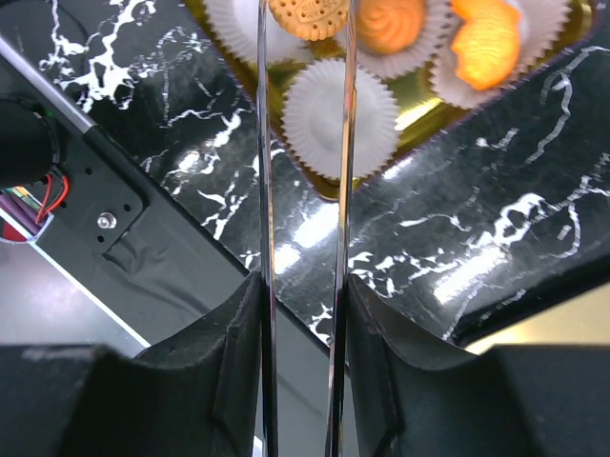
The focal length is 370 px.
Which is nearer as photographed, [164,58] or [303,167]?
[303,167]

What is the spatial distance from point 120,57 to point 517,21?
26.1cm

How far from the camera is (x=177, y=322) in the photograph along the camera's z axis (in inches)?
13.09

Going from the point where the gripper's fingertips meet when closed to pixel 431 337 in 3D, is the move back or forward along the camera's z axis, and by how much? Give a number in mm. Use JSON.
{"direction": "back", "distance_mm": 65}

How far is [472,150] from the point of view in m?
0.258

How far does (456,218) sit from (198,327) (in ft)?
0.757

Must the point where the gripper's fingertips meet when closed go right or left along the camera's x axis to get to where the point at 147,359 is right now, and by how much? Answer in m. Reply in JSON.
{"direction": "left", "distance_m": 0.026}

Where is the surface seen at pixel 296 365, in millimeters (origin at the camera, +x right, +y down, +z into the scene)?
(-11, 119, 333)

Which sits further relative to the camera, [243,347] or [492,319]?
[492,319]

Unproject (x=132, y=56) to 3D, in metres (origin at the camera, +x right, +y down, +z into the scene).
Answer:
(-0.127, -0.127, 0.266)

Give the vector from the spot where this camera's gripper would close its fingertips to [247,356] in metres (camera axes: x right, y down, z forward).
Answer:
(-0.014, 0.012, -0.056)

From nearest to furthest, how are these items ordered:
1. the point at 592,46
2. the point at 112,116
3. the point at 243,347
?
the point at 243,347 < the point at 592,46 < the point at 112,116

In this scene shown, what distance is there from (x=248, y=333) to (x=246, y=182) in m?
0.204

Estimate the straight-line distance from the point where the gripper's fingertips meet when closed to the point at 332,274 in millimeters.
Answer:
155

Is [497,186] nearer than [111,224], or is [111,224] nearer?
[497,186]

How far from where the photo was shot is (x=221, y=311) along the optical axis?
101mm

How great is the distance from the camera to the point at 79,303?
34.1 centimetres

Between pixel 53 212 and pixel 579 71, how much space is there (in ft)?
1.315

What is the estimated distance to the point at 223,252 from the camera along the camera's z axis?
307mm

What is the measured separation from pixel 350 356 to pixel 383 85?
0.165 m

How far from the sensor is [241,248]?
30.5cm

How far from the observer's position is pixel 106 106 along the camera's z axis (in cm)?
28.1

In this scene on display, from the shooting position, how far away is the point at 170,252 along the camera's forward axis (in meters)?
0.312

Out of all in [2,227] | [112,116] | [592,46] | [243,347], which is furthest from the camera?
[2,227]

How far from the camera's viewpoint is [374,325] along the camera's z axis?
91mm

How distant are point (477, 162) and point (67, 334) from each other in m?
0.392

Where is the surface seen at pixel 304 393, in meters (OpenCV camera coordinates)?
(-0.004, 0.148, 0.342)
